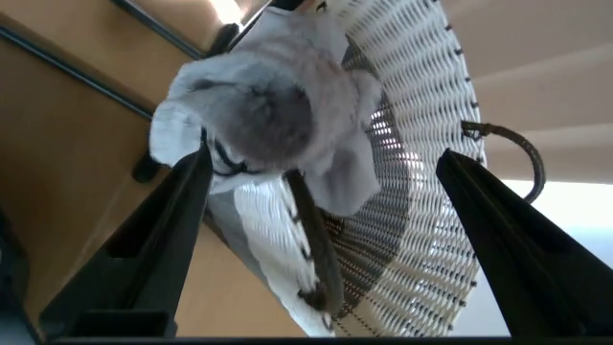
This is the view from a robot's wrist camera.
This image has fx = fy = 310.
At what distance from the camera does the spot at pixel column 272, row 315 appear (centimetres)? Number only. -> 83.0
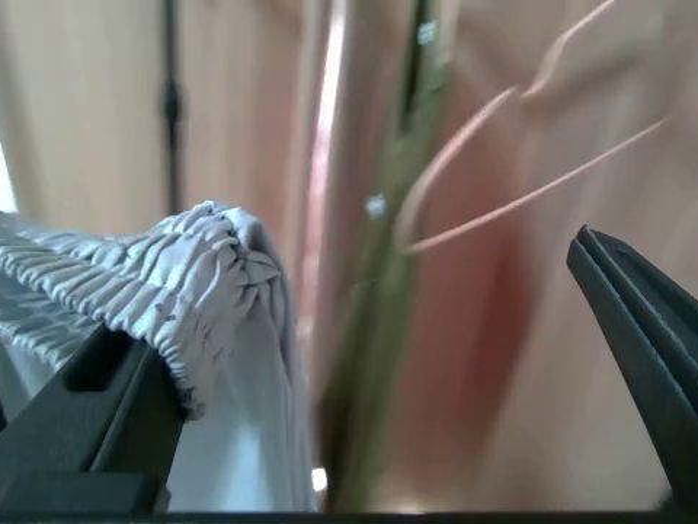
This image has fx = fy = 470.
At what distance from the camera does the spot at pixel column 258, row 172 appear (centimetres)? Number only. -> 78.0
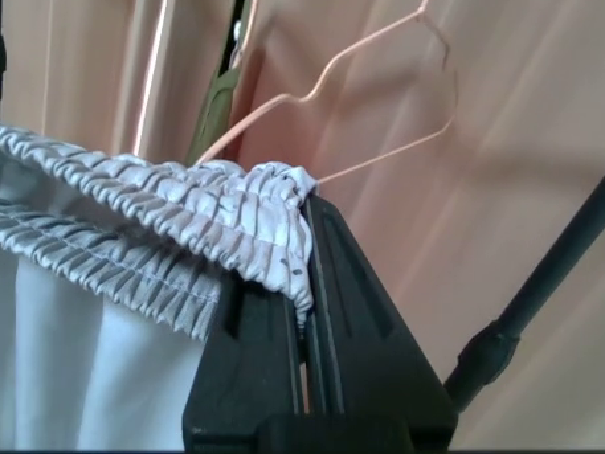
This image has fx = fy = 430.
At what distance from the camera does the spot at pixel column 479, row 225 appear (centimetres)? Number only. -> 55.6
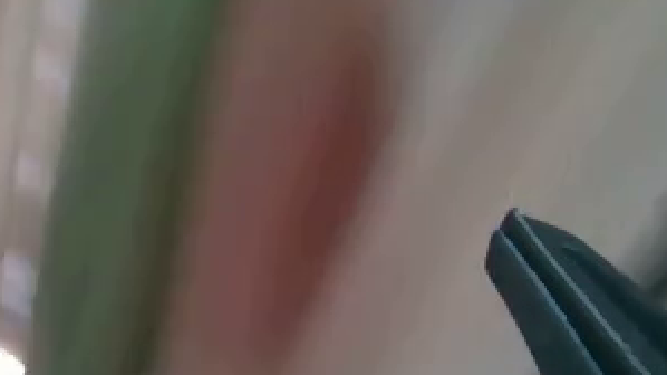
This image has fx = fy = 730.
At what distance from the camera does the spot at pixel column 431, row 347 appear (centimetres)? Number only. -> 73.2
